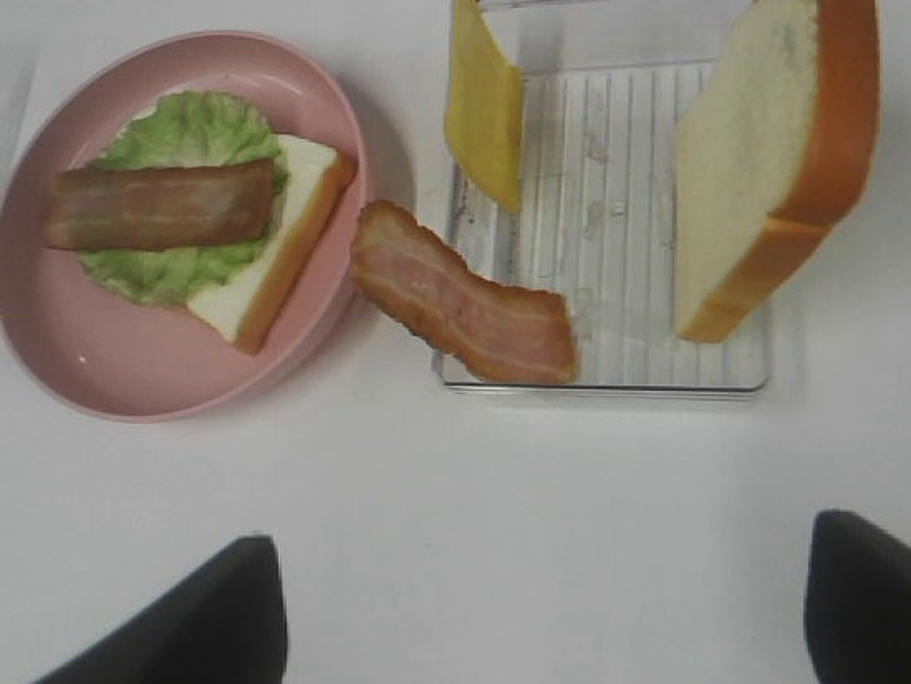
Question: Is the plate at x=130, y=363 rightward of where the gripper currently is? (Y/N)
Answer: N

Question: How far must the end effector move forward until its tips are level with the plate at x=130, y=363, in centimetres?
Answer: Looks like 29.2 cm.

